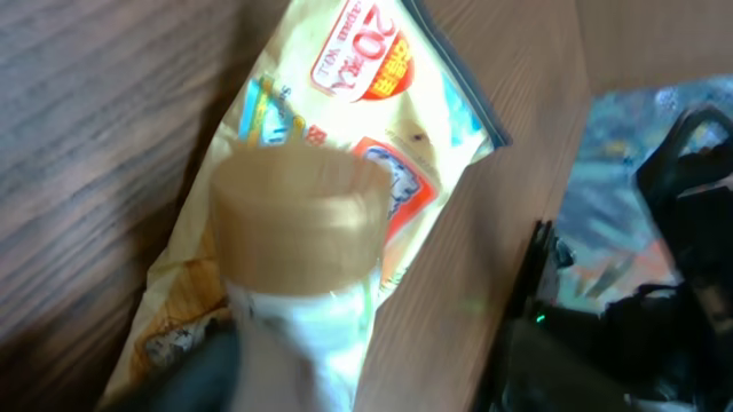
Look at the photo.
(1) I want to know how far the spot at pixel (233, 140) is from the camera. I need it in mm. No need to be exact. Say it as you would aloud.
Solution: One hundred fifty-five millimetres.
(2) Give the depth of the spot at pixel (257, 66) relative to the camera. I need it in mm. No need to be exact. Say it as you would aloud.
Solution: One hundred fifty-four millimetres.
(3) Compared to the spot at pixel (313, 288), how much farther from the lens is the spot at pixel (448, 388) in mm? No need to be exact. Say it as you would aloud.
Solution: Two hundred twenty-one millimetres.
(4) Does the spot at pixel (472, 132) sit beyond the 330 millimetres mark from the camera? Return a boolean.
Solution: False
(5) Between the spot at pixel (257, 66) and the spot at pixel (472, 132), what's the distance in mm? No need to be exact. Say it as you would aloud.
Solution: One hundred six millimetres.
(6) What's the distance from my viewpoint to the spot at pixel (548, 85) in mm? No need to be exact. Say it as you would aloud.
Solution: Five hundred fourteen millimetres.
(7) Range to the spot at pixel (144, 119) in mm? No need to be exact. Say it as you would aloud.
Solution: One hundred forty-six millimetres.
